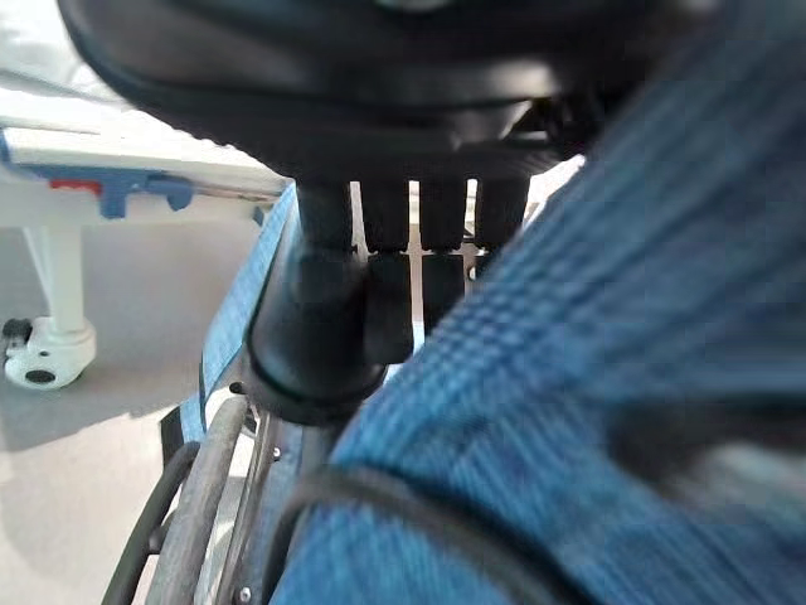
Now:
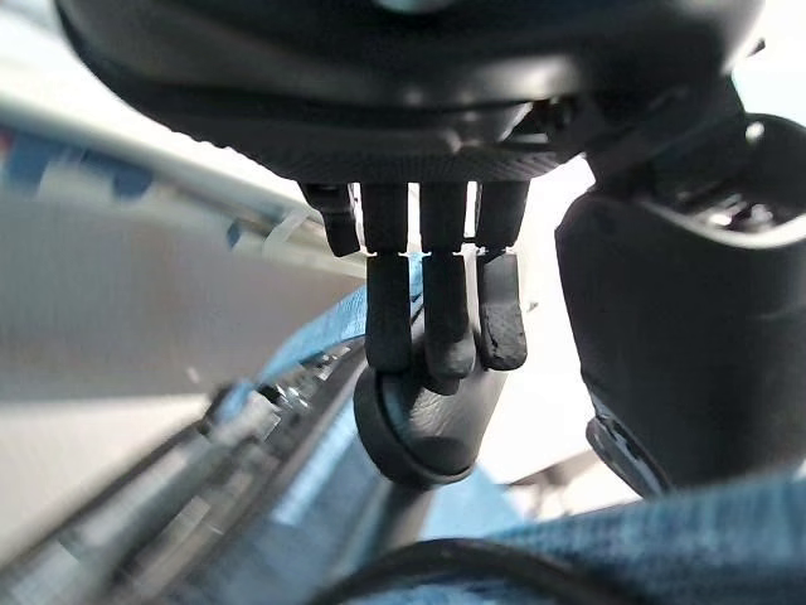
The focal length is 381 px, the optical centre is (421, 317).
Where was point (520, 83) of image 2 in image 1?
on the gripper
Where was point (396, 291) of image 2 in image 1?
moved
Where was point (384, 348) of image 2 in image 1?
moved
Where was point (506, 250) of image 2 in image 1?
on the gripper
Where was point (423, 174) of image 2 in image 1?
on the gripper
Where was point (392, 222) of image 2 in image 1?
on the gripper
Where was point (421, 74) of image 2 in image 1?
on the gripper
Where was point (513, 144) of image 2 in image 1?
on the gripper
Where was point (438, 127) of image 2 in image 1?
on the gripper
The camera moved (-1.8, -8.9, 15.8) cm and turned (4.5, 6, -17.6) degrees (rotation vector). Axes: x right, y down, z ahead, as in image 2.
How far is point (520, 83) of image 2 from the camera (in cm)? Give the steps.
In image 1: it moves with the camera, so can't triangulate
Depth by eye ≈ 5.3 cm
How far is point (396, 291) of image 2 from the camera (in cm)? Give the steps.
In image 1: it moved, so can't triangulate
Depth by eye ≈ 12.4 cm
